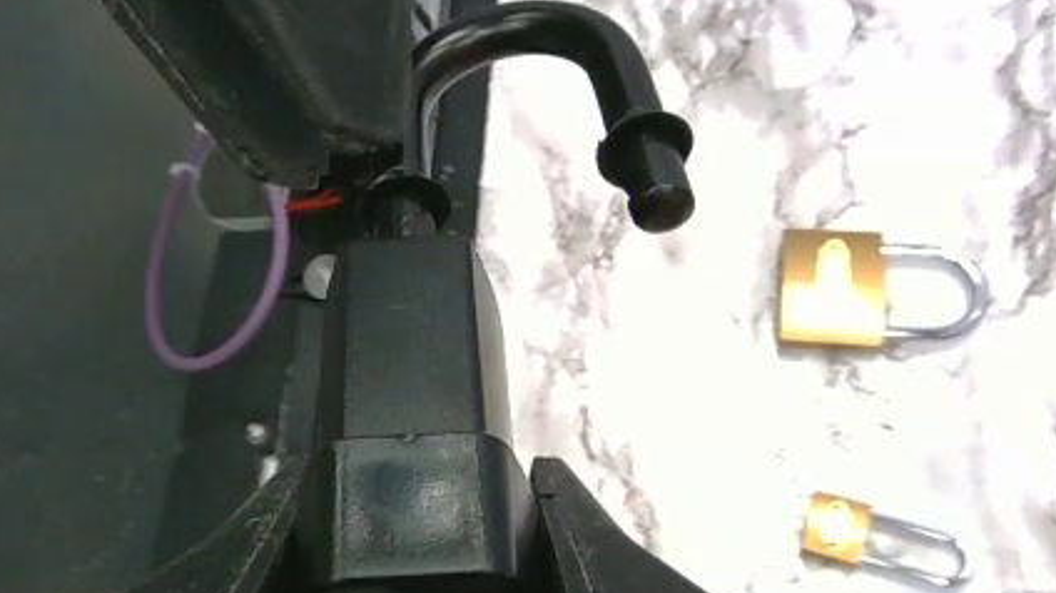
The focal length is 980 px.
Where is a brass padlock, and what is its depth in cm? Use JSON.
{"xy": [830, 272], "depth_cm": 50.2}
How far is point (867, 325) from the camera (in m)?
0.486
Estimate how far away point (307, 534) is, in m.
0.102
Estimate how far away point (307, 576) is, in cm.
9.8
